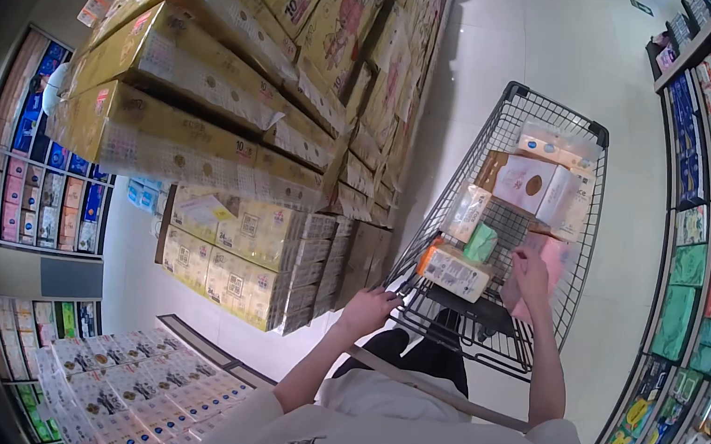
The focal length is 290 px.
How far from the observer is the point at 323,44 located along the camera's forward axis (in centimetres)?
51.9

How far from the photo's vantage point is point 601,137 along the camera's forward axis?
0.58 m

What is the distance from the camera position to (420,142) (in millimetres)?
1554

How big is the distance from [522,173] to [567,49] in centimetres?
146.4

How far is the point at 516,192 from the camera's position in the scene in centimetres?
69.6

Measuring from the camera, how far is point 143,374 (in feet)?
3.53

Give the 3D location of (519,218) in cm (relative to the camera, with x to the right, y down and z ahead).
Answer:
(58.4, -0.7, 90.8)

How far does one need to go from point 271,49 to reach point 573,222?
2.606ft

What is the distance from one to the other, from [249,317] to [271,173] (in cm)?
36.2

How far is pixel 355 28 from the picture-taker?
608mm

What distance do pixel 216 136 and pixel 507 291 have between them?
3.070ft

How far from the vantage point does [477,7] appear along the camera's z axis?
145.6 centimetres

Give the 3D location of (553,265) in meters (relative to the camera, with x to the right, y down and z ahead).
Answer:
(0.536, 0.128, 0.644)

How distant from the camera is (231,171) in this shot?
37.1cm

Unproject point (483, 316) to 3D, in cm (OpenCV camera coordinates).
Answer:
(33.8, 26.0, 69.1)

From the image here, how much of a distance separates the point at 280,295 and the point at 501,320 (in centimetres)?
60.1

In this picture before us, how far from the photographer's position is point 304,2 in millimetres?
408
